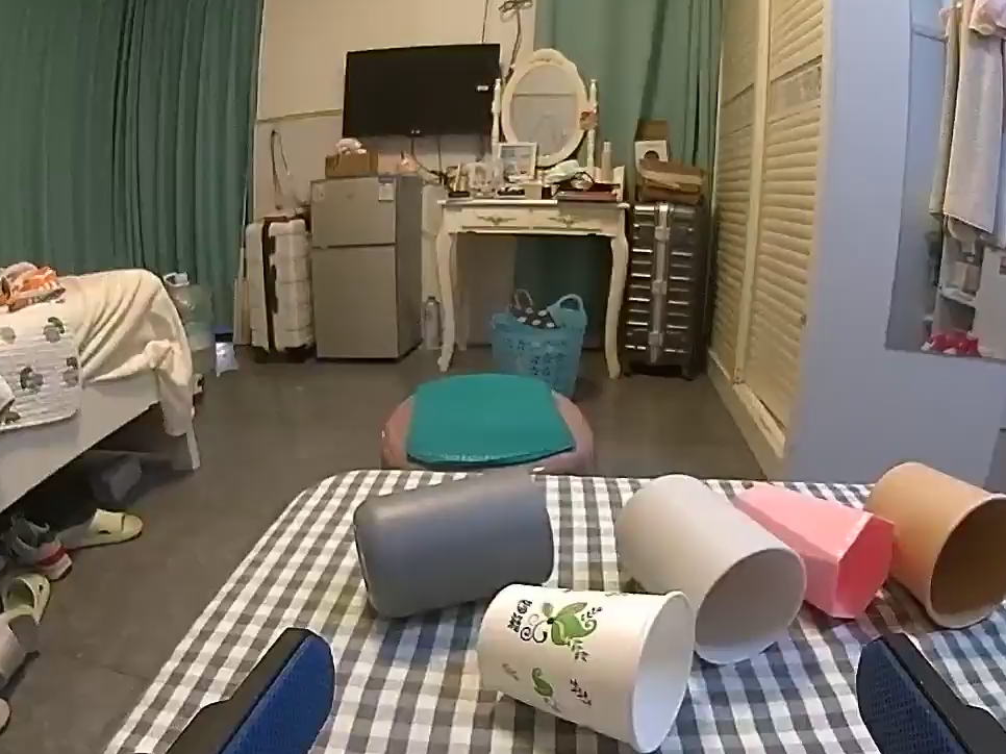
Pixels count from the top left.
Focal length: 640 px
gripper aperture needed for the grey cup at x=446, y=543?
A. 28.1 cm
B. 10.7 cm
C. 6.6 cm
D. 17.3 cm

C.

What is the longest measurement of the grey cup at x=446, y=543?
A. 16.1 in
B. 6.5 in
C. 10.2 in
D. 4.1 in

D.

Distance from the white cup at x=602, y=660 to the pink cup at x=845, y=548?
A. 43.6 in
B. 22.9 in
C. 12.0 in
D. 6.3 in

D.

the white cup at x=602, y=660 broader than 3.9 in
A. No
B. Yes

A.

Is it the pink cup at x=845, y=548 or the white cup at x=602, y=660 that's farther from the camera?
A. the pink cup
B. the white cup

A.

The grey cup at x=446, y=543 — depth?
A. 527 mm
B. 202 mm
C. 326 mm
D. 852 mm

C.

